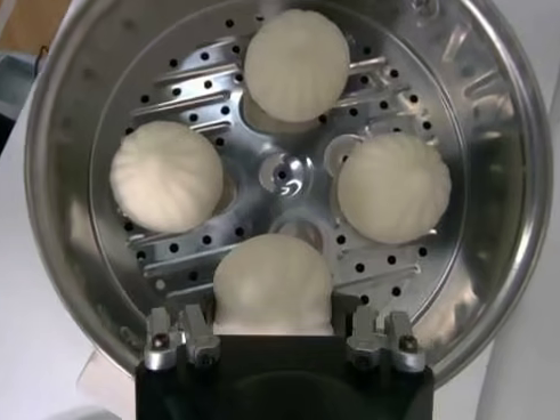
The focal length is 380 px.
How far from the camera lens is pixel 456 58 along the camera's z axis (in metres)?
0.264

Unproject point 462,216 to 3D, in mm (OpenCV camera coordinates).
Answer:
(132, 5, 283)

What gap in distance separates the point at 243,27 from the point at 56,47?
13.8 cm

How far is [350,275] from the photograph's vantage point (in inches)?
10.97

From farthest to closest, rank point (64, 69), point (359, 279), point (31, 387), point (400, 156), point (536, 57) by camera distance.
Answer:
1. point (536, 57)
2. point (31, 387)
3. point (359, 279)
4. point (400, 156)
5. point (64, 69)

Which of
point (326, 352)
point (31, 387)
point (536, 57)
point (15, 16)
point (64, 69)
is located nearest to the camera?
point (326, 352)

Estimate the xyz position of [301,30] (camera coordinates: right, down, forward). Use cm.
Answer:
(1.4, -12.0, 25.4)

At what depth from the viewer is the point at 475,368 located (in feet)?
1.404

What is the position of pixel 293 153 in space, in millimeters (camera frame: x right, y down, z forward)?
(10, -42, 284)

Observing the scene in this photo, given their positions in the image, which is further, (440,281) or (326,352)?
(440,281)

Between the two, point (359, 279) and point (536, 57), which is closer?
point (359, 279)

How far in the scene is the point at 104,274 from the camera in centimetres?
25.2

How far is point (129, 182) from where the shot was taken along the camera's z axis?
235 millimetres

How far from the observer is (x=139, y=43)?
0.885ft

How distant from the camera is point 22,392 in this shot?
37.2 cm

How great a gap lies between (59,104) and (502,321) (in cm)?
27.6

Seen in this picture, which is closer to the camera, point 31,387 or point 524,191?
point 524,191

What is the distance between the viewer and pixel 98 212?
26.1 centimetres

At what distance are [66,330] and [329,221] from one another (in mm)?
308

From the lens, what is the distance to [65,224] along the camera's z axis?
21.8 cm

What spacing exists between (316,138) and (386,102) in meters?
0.061

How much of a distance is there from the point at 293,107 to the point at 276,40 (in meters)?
0.045

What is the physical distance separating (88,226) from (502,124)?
27.8cm
